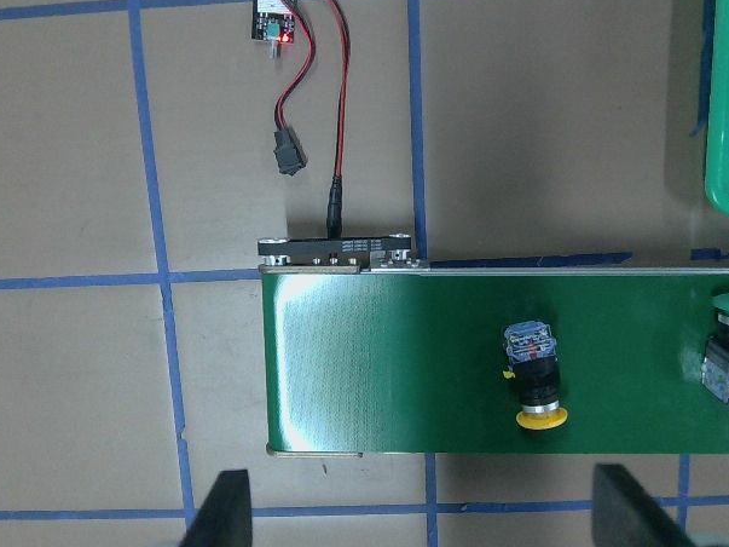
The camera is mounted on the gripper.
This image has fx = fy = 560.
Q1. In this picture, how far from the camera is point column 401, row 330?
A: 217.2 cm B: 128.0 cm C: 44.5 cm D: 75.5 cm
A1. C: 44.5 cm

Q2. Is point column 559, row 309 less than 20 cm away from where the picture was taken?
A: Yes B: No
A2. B: No

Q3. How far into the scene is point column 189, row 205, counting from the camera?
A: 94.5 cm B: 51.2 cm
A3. B: 51.2 cm

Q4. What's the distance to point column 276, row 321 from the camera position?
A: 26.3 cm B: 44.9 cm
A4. B: 44.9 cm

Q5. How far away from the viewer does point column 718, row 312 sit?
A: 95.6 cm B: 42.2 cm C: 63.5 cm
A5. B: 42.2 cm

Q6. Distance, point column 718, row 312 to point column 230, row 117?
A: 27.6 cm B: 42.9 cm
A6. B: 42.9 cm

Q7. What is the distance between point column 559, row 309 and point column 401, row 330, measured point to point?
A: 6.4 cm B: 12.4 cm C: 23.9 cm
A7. B: 12.4 cm

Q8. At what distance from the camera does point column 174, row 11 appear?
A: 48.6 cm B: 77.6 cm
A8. A: 48.6 cm

